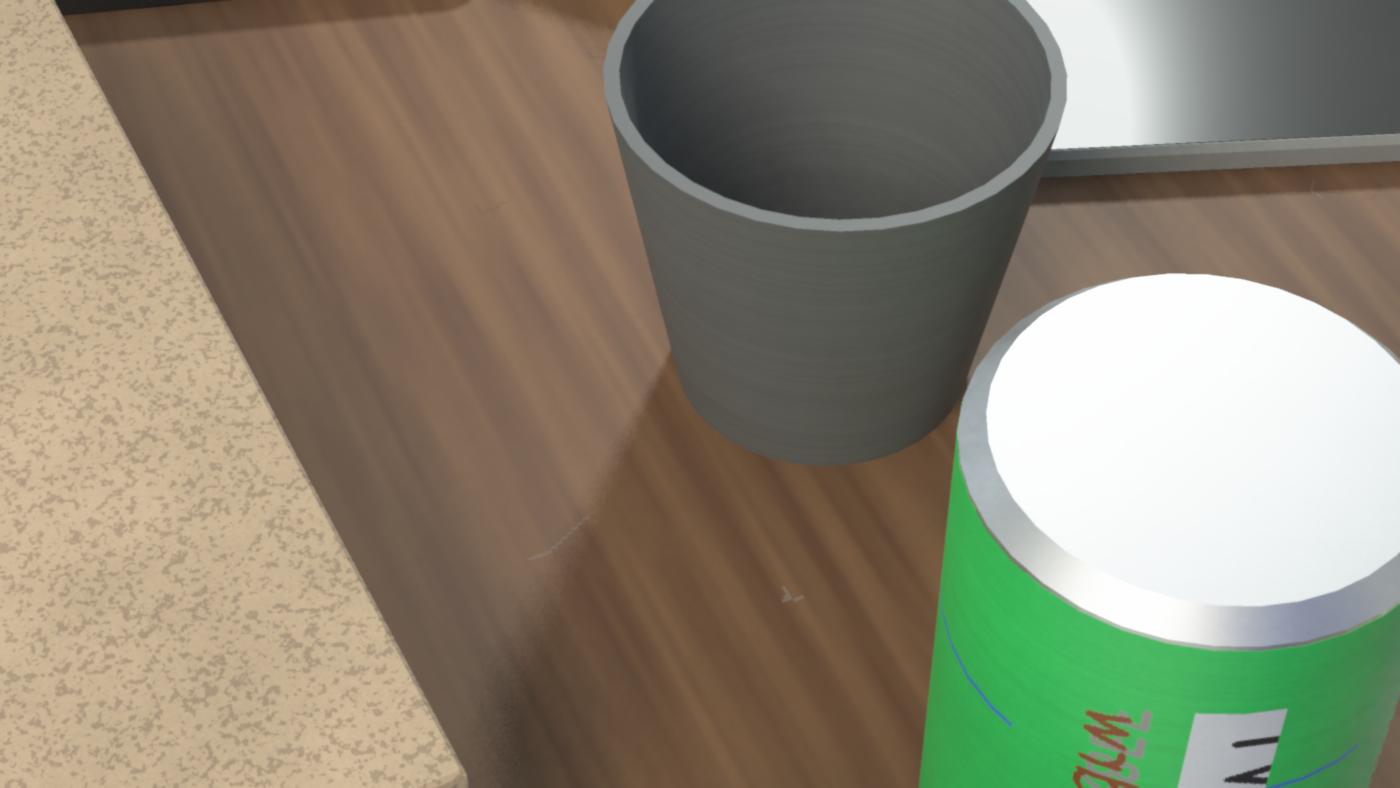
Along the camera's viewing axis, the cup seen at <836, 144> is 53.9 centimeters out.
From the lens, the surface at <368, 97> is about 59.8 centimeters away.
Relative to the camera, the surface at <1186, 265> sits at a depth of 55.9 centimeters.
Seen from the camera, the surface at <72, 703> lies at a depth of 41.3 centimeters.
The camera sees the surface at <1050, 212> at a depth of 57.1 centimeters.
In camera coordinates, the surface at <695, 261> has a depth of 47.7 centimeters.
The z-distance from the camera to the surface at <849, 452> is 51.5 centimeters.
